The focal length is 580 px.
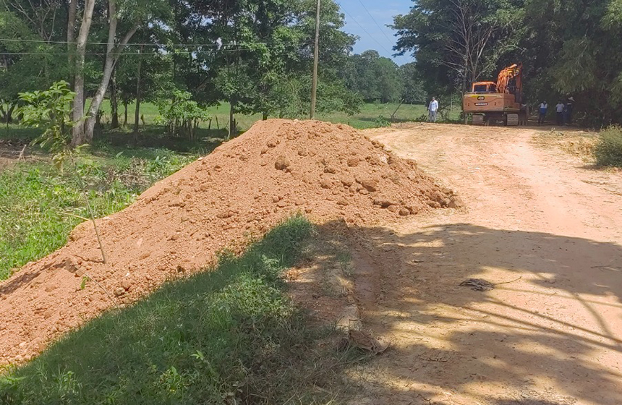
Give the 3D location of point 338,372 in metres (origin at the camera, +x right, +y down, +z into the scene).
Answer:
(0.19, 1.17, 3.96)

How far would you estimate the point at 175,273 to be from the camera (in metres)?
7.34

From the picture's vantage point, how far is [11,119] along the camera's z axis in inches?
1234

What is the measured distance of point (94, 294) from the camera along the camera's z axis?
7.58 metres

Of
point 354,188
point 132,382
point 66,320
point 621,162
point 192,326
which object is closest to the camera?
point 132,382

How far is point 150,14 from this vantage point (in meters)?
23.3

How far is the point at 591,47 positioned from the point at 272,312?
25209mm

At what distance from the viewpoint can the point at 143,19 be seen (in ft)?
75.5

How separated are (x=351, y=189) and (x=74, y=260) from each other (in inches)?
172

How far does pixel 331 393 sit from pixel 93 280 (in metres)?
4.82

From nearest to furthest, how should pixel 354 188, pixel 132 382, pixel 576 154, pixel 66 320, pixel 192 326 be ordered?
pixel 132 382 → pixel 192 326 → pixel 66 320 → pixel 354 188 → pixel 576 154

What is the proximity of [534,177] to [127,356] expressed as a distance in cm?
999

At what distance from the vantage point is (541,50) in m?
32.7

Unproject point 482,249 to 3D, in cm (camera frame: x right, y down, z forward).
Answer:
(209, 57, 701)

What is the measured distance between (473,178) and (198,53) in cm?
1897

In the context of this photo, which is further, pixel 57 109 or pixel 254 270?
pixel 57 109

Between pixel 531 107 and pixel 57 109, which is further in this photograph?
pixel 531 107

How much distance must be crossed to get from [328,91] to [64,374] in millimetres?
25200

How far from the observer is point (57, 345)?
535cm

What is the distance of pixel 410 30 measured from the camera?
1431 inches

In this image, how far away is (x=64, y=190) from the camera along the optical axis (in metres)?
14.0

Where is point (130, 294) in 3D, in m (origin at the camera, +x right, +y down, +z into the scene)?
(-2.29, 1.17, 7.29)

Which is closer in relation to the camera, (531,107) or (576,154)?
(576,154)
